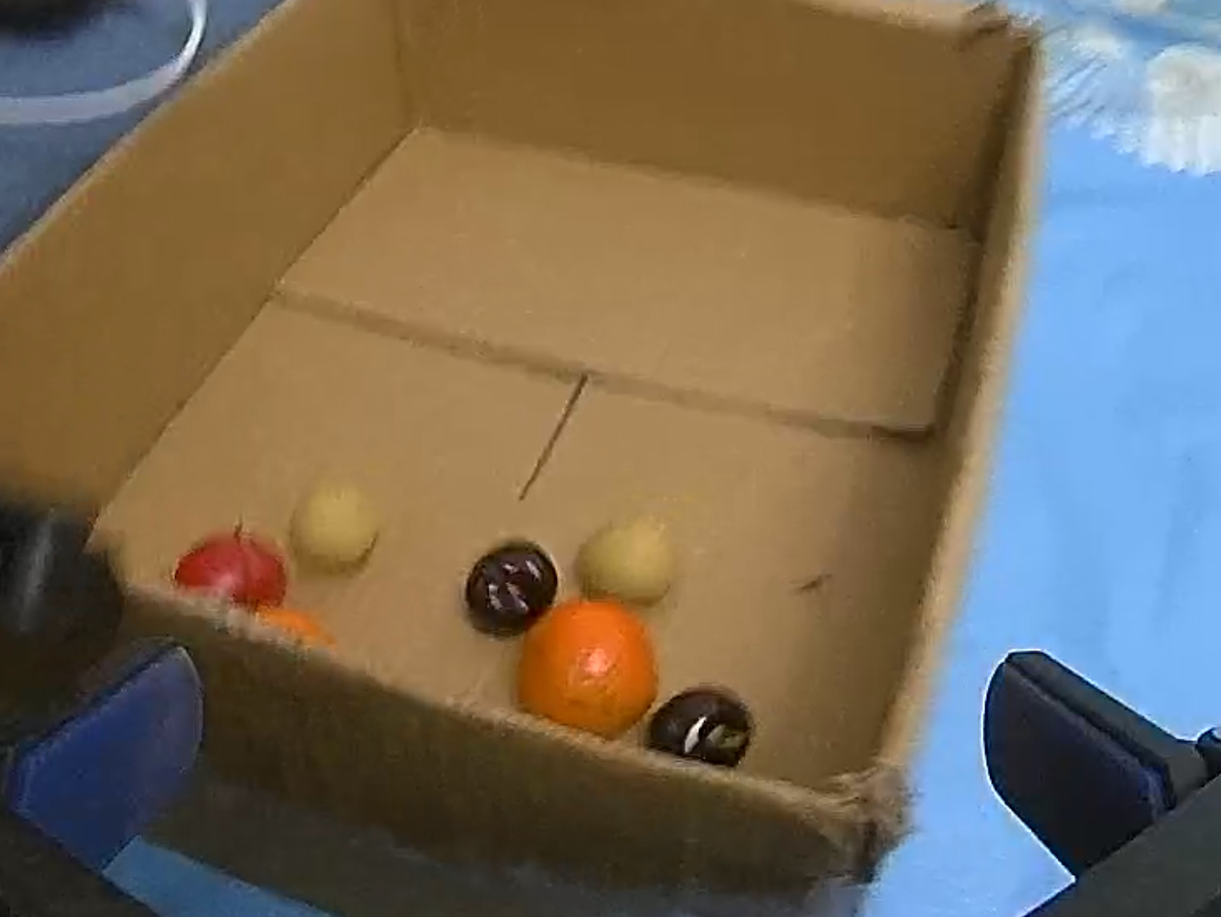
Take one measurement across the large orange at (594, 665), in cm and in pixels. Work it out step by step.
Actual size ≈ 3.7 cm
Endpoints: (522, 643), (656, 684)
Apparent size = √((656 - 522)² + (684 - 643)²) = 140 px
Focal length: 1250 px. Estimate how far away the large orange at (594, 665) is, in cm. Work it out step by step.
Depth = focal length · actual size / apparent size = 1250 · 3.7 / 140 = 33.0 cm
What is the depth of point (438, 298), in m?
0.49
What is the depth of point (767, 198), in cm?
53.1
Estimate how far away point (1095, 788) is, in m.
0.10
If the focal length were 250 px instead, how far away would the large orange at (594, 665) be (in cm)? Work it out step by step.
Depth = focal length · actual size / apparent size = 250 · 3.7 / 140 = 6.6 cm
